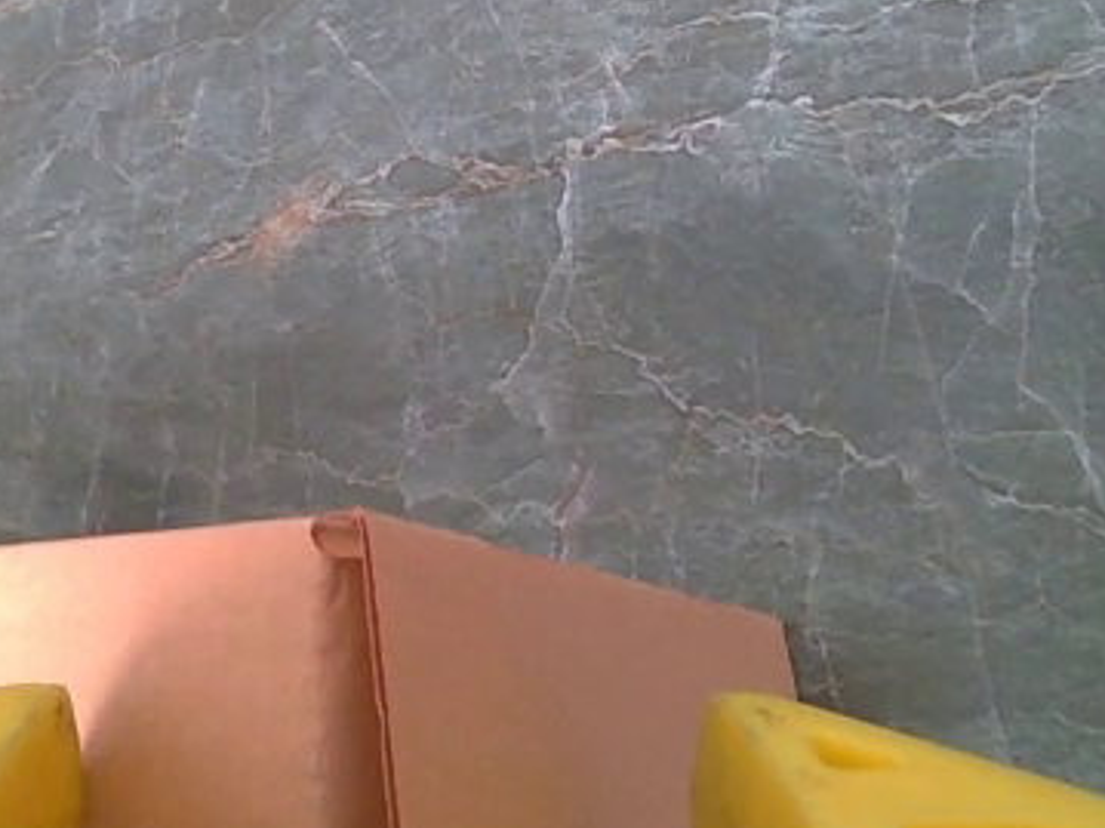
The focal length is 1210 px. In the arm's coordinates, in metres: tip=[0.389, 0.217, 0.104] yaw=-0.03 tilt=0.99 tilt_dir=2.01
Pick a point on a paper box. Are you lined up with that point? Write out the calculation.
Paper box: at (386, 752)
Where the gripper would land if lowered vertically: (392, 750)
Error right in the picture ≈ 0.004 m
Error up in the picture ≈ 0.000 m
Picture right, in the arm's axes = (cos(yaw), sin(yaw)) = (cos(-0.03), sin(-0.03)) = (1.000, -0.030)
Picture up, in the arm's axes = (-sin(yaw), cos(yaw)) = (0.030, 1.000)
Move = error right * picture right + error up * picture up = 0.004 * (1.000, -0.030) + 0.000 * (0.030, 1.000) = (0.004, 0.000) m
Goal = tip + move = (0.389, 0.217) + (0.004, 0.000) = (0.393, 0.217) m
Distance to move = sqrt(0.004^2 + 0.000^2) = 0.004 m
Lined up (within 0.02 m)? 0.004 < 0.02, so yes
